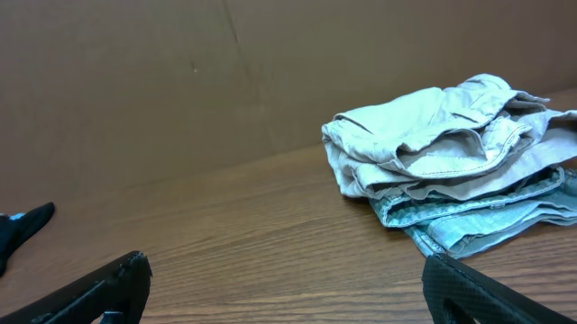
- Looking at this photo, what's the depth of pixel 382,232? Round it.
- around 35 cm
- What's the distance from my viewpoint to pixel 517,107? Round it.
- around 36 cm
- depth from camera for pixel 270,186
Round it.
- around 53 cm
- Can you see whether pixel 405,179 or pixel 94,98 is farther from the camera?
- pixel 94,98
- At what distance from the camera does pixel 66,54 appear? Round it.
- around 57 cm
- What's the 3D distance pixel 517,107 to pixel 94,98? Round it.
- around 74 cm
